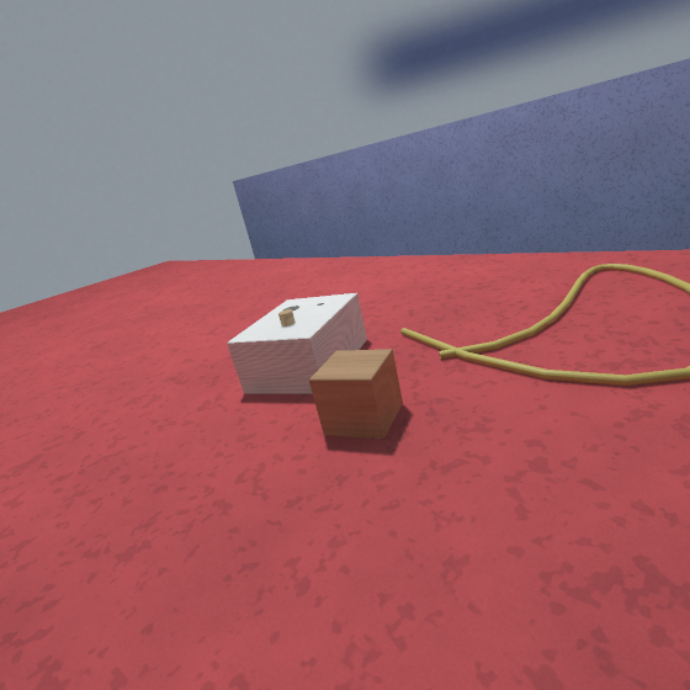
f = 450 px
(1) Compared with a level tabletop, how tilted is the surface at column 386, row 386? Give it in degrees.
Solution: Approximately 90°.
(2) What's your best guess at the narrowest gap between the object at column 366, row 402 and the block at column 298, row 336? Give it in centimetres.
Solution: Approximately 2.1 cm.
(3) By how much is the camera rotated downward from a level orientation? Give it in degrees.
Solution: Approximately 21°.
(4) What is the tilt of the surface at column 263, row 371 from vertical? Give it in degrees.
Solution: Approximately 0°.
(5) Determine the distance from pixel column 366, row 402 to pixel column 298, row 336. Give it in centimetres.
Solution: Approximately 6.9 cm.
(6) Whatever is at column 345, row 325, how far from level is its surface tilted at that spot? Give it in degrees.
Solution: Approximately 90°.
